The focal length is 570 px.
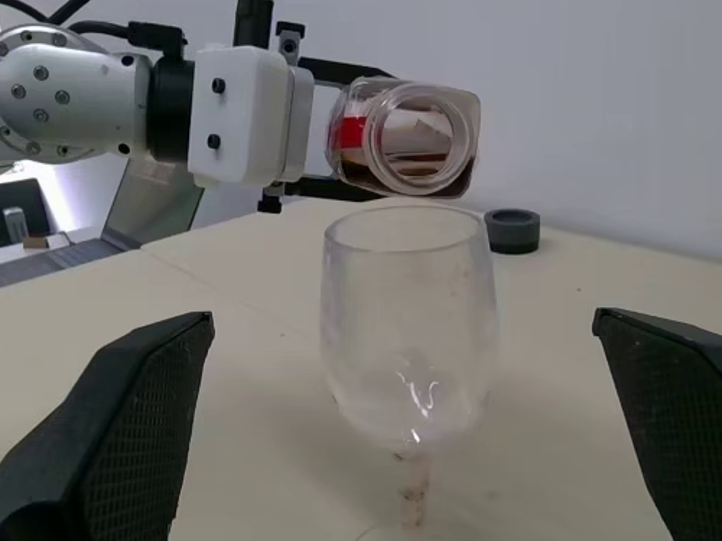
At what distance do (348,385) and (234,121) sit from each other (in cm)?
10.2

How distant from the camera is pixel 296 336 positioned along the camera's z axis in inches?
18.74

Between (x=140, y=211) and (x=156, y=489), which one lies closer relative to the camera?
(x=156, y=489)

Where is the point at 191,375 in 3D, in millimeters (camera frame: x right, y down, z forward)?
(-27, 17, 88)

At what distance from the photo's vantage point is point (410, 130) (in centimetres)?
20.5

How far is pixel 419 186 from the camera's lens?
0.708 ft

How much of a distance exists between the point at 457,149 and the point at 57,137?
0.165 metres

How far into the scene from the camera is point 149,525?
0.071 meters

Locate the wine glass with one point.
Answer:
(409, 320)

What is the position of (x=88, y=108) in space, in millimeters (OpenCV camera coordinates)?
(-111, -66, 228)

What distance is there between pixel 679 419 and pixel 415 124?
0.484 feet

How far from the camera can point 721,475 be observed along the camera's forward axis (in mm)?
70

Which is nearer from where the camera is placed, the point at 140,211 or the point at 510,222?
the point at 510,222

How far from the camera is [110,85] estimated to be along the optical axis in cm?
22.7

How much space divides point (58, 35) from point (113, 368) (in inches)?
8.13

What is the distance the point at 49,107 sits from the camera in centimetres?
22.5

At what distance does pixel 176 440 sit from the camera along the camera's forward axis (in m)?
0.081

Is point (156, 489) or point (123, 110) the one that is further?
point (123, 110)
